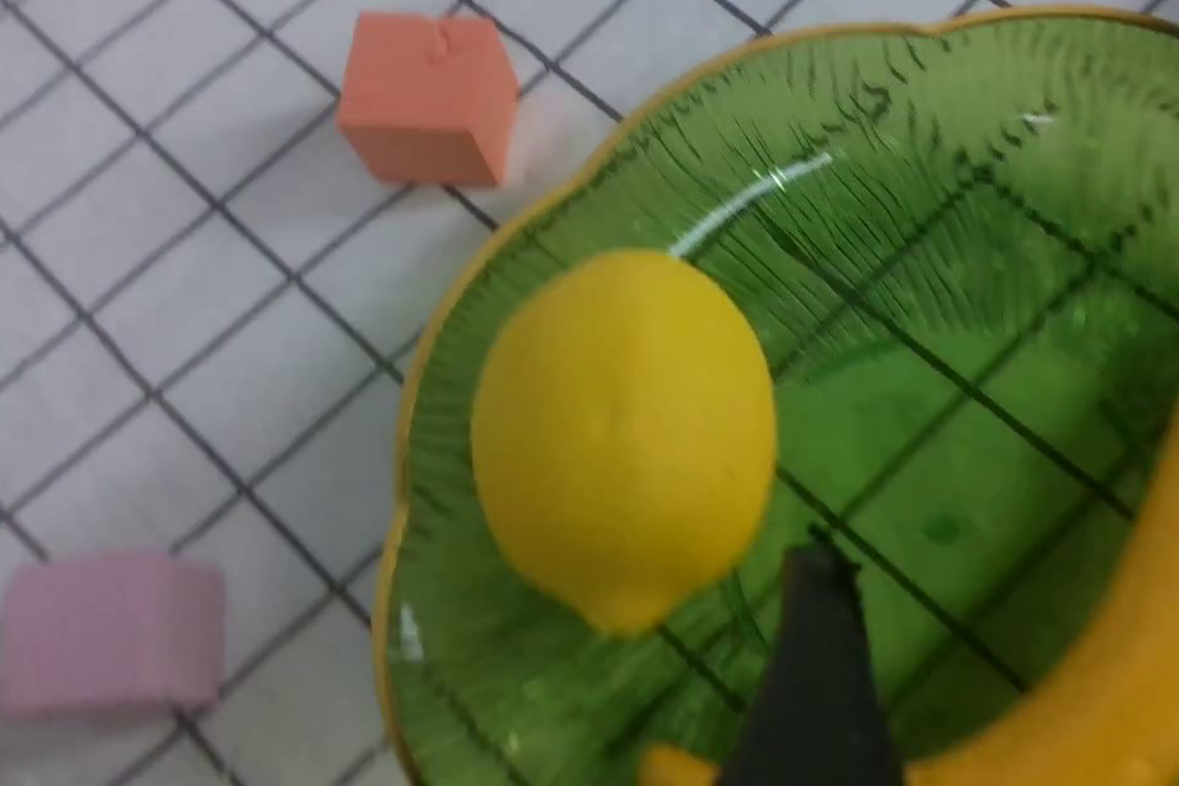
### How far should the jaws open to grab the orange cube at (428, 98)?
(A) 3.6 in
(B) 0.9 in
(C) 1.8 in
(C)

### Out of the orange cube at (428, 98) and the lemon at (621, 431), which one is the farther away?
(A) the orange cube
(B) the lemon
(A)

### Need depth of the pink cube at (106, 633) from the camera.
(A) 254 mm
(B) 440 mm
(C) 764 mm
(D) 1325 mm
(A)

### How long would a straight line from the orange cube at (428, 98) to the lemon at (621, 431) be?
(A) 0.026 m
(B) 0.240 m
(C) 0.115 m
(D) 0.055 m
(C)

